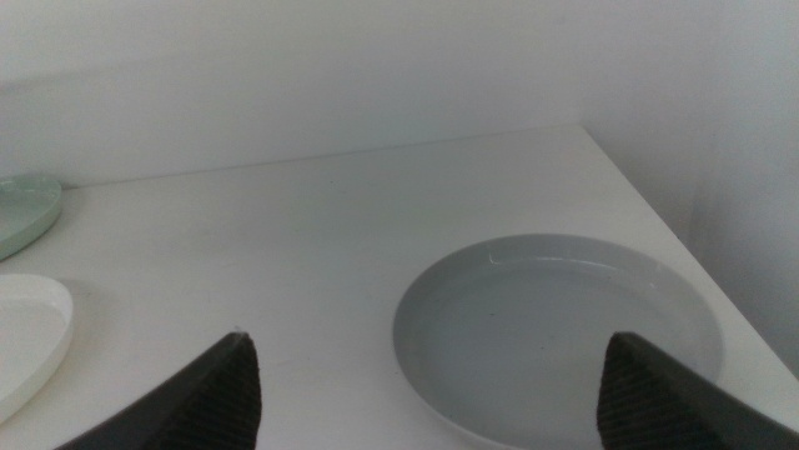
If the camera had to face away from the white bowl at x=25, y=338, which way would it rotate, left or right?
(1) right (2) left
(1)
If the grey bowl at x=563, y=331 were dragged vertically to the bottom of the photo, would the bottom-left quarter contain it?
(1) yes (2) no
(2)
